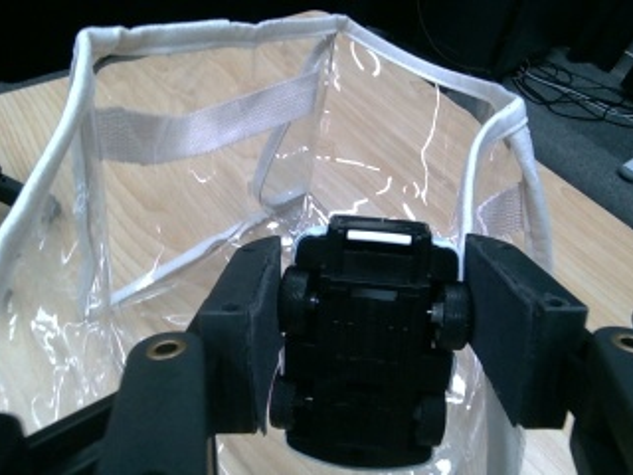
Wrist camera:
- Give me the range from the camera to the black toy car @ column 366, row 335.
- Around 3.7 in
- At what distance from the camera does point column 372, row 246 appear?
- Around 3.7 in
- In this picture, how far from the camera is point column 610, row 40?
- Around 64.9 in
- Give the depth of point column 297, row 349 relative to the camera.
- Around 3.8 in
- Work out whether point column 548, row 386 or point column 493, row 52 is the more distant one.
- Point column 493, row 52
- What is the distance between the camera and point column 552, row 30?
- Around 61.2 in
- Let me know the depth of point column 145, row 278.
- Around 12.7 in
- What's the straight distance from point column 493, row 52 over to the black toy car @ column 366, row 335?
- Around 61.9 in
